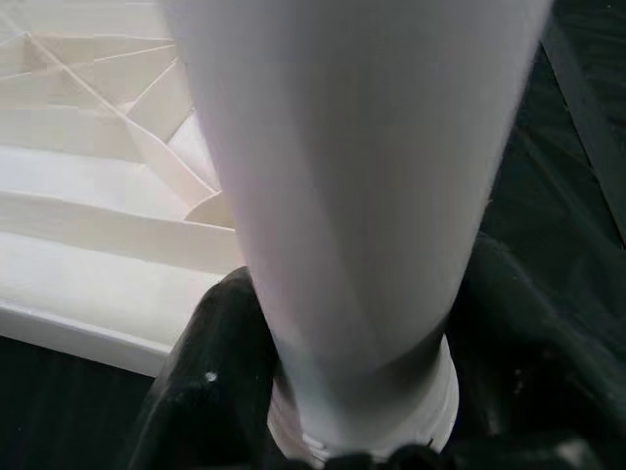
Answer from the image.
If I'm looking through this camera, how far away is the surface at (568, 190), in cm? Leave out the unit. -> 27.1
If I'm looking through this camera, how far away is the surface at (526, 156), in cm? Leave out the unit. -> 29.6
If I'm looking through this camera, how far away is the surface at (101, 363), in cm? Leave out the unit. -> 16.6
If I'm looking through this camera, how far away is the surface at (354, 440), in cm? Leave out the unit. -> 7.5
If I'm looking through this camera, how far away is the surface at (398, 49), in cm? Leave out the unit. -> 4.3
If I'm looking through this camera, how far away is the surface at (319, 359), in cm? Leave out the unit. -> 6.1
